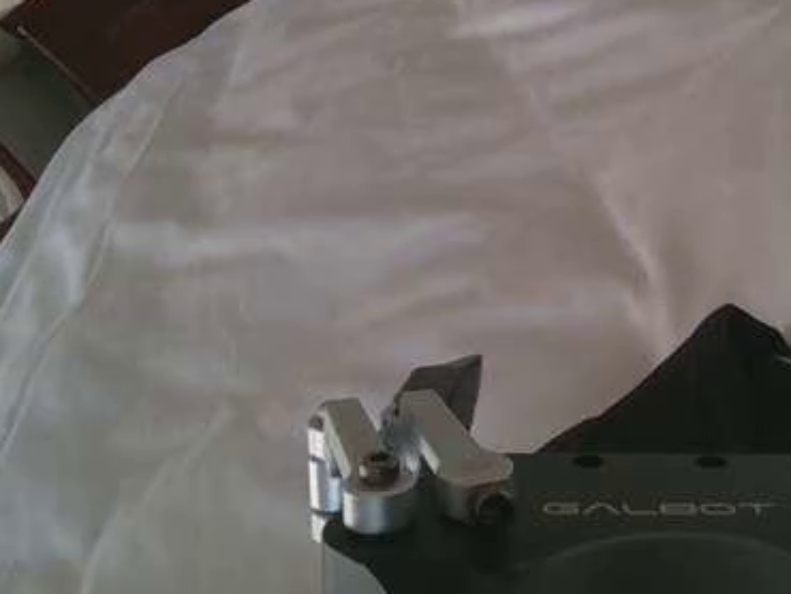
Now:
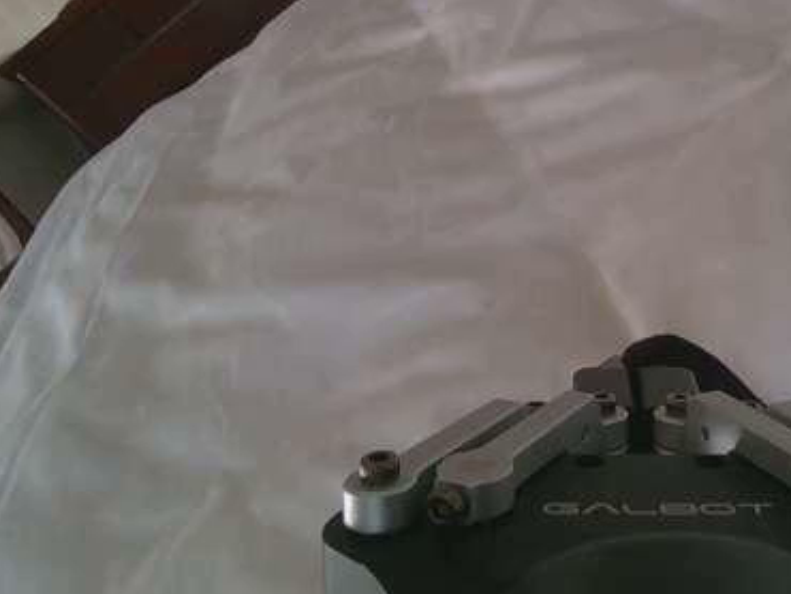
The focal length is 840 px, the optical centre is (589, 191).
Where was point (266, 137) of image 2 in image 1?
[271, 84]
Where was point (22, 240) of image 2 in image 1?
[24, 190]
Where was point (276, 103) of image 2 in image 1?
[281, 52]
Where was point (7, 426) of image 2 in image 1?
[17, 358]
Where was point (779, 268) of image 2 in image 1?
[779, 187]
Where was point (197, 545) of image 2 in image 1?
[207, 460]
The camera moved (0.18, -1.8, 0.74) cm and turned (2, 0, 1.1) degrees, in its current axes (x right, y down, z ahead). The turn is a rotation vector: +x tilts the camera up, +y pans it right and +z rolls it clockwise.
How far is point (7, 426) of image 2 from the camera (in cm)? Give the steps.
Match in image 1: (17, 358)
Lens distortion: small
With the camera's turn undone = (17, 358) rotated by (-2, 0, -1.1) degrees = (16, 400)
Shift in y = 400 − 426 = -26 px
Pixels from centre = 400 − 191 = 209 px
Depth = (focal length × move down − pixels from centre × move ahead) / shift = (840 × (-1.8) − 209 × 0.74) / (-26) = (-1512 − 154.66) / (-26) = -1666.66 / (-26) = 64.1 cm
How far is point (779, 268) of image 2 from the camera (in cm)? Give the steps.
Match in image 1: (779, 187)
Lens distortion: small
With the camera's turn undone = (779, 187) rotated by (-2, 0, -1.1) degrees = (779, 213)
Shift in y = 213 − 268 = -55 px
Pixels from centre = 213 − 191 = 22 px
Depth = (focal length × move down − pixels from centre × move ahead) / shift = (840 × (-1.8) − 22 × 0.74) / (-55) = (-1512 − 16.28) / (-55) = -1528.28 / (-55) = 27.8 cm
